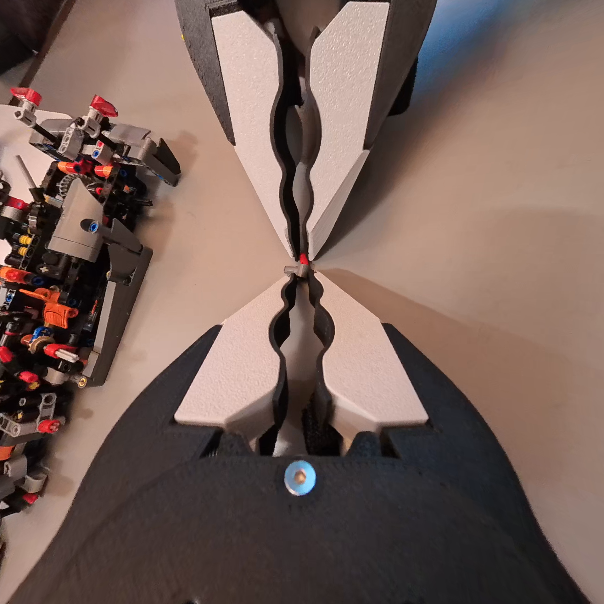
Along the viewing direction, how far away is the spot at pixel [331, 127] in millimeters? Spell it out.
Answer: one hundred three millimetres
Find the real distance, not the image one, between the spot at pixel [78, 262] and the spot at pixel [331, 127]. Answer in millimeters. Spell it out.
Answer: one hundred sixty-eight millimetres
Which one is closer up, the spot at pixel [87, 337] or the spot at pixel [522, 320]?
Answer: the spot at pixel [522, 320]
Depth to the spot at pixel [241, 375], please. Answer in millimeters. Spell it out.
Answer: seventy-five millimetres
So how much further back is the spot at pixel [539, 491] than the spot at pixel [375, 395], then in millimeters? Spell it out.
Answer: thirty-nine millimetres
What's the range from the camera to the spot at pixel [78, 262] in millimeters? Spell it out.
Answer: one hundred fifty-eight millimetres
